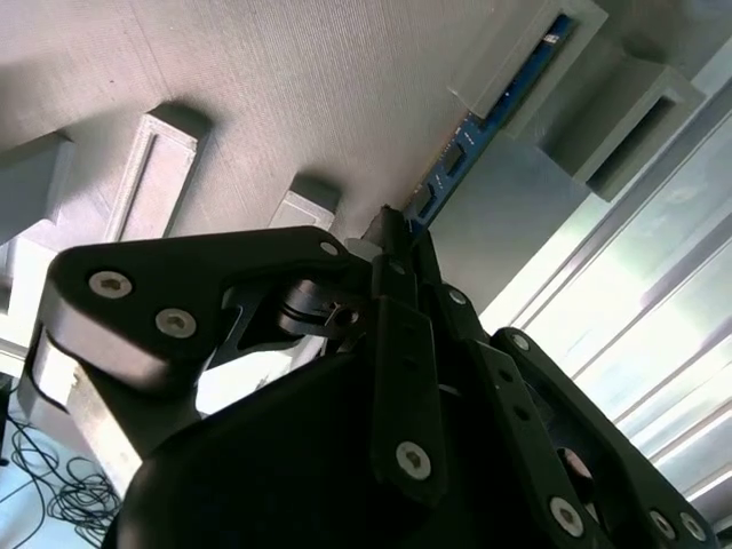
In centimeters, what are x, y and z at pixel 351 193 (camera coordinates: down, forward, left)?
(-2.6, 15.5, 0.4)

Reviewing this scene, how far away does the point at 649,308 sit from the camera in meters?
0.186

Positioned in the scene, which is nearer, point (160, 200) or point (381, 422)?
point (381, 422)

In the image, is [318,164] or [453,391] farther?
[318,164]

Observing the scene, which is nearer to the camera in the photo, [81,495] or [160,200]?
[160,200]

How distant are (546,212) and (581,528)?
115 millimetres

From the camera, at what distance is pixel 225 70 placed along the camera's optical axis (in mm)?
135

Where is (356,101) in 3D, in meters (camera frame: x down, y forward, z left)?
(-0.052, 0.139, 0.003)

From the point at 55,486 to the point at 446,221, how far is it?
180.6cm

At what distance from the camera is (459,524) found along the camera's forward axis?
0.067 metres

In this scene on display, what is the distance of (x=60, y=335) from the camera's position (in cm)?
7.1

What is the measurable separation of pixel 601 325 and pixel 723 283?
4.8 centimetres

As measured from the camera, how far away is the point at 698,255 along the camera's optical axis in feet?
0.567

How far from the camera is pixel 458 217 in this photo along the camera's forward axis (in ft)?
0.526

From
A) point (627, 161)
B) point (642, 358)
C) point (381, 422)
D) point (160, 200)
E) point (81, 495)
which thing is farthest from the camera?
point (81, 495)

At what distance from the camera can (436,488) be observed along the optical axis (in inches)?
2.54

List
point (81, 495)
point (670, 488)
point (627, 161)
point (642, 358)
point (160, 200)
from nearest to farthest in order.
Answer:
1. point (670, 488)
2. point (627, 161)
3. point (160, 200)
4. point (642, 358)
5. point (81, 495)

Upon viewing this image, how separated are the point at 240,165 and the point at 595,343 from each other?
6.43 inches

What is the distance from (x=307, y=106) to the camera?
14.0cm

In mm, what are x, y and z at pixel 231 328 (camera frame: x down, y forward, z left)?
(13, 99, 29)

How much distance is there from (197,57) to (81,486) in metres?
1.741

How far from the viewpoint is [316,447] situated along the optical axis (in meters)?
0.069

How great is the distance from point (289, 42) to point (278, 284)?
0.074 meters
